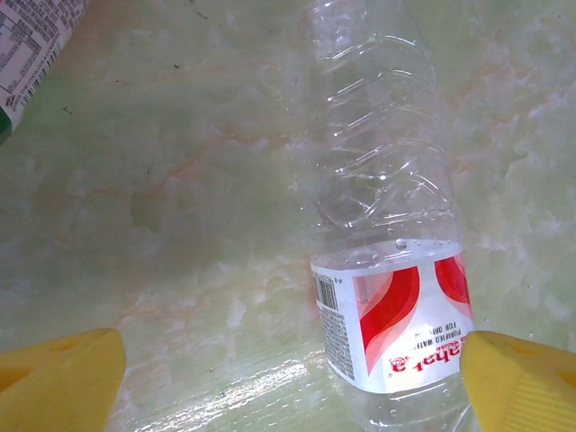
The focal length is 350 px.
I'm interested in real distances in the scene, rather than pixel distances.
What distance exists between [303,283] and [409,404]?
73 millimetres

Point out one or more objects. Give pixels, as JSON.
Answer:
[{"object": "clear bottle", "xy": [387, 270]}]

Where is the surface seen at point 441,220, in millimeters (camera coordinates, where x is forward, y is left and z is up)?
(214, -93, -3)

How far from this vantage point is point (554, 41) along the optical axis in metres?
0.25

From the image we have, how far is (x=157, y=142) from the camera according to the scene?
167mm

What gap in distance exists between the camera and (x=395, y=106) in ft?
0.68

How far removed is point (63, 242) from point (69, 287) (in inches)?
0.78

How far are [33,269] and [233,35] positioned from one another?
0.472ft

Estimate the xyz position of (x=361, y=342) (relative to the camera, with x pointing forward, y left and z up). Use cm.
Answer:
(13.5, -2.8, -4.9)

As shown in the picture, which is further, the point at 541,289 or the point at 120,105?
the point at 541,289

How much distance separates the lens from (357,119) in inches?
7.86

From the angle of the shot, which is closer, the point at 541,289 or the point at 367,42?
the point at 367,42

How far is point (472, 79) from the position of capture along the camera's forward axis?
227 mm

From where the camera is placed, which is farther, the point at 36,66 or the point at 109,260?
the point at 109,260

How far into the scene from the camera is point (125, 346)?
158 mm

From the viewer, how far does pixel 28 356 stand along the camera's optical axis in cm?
7.3

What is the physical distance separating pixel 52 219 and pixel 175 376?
0.293ft

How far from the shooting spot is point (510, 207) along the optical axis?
9.09 inches
